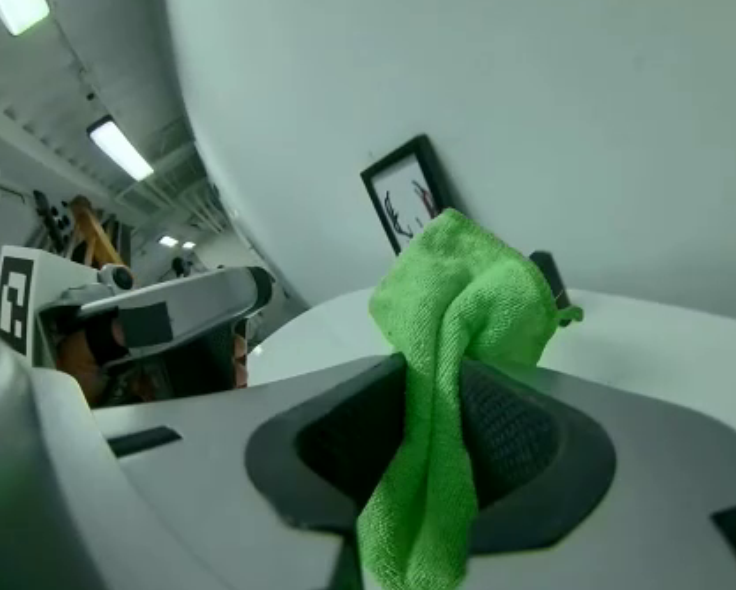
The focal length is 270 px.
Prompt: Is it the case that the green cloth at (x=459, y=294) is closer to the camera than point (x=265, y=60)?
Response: yes

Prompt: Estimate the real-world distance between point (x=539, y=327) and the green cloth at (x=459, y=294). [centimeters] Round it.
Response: 4 cm

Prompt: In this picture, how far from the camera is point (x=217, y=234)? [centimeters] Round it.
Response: 467 cm

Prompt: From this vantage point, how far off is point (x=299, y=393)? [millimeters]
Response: 84 mm

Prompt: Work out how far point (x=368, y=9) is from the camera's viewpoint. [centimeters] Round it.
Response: 17 cm

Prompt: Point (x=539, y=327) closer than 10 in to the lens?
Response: yes

